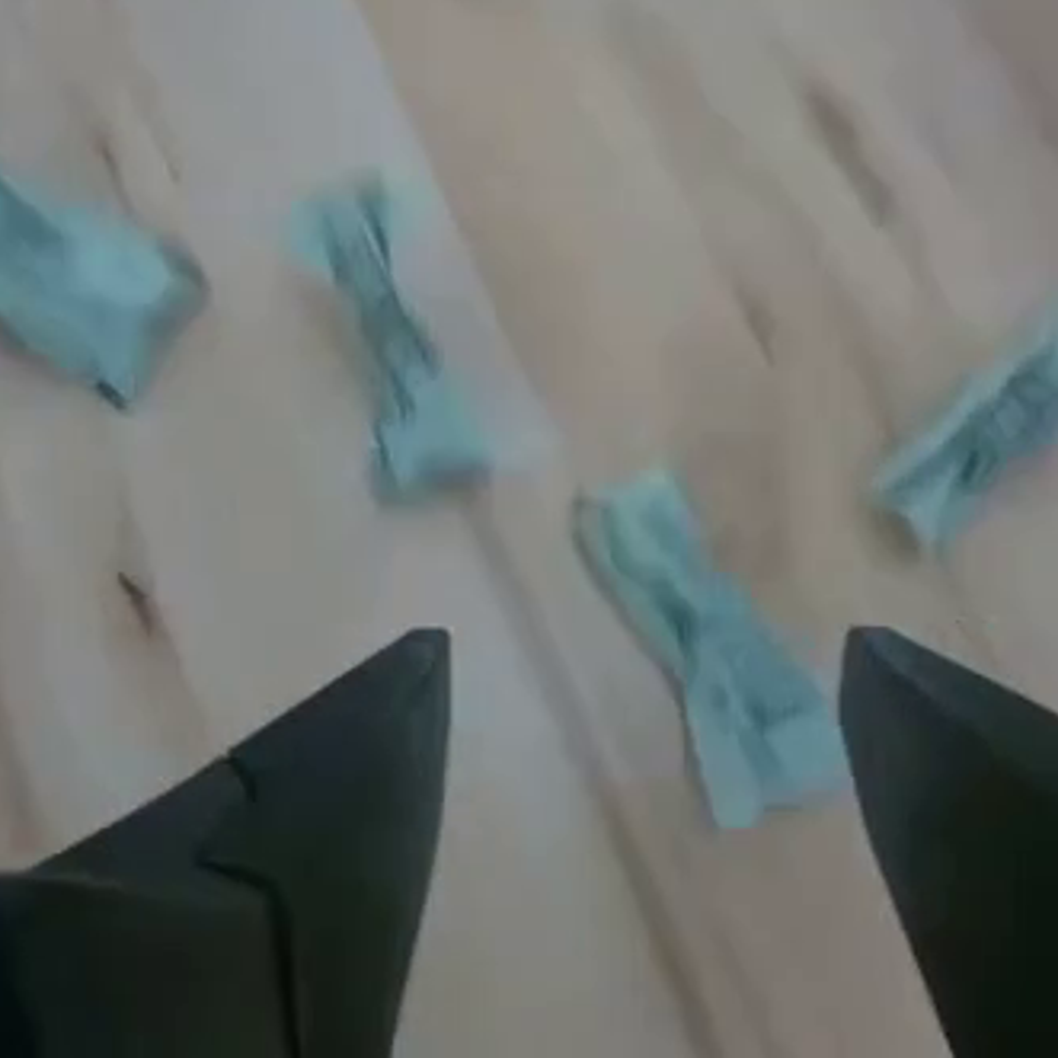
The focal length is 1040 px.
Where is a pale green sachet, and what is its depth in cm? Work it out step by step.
Position in the image: (762, 727)
Edges: (633, 484), (793, 804)
Size in pixels = √((793 − 633)² + (804 − 484)²) = 358 px
Physical size ≈ 5.8 cm
Depth = focal length × physical size / size in pixels = 1040 × 5.8 / 358 = 16.8 cm
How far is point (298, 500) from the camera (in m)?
0.173
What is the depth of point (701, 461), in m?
0.183
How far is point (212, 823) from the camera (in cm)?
6.4
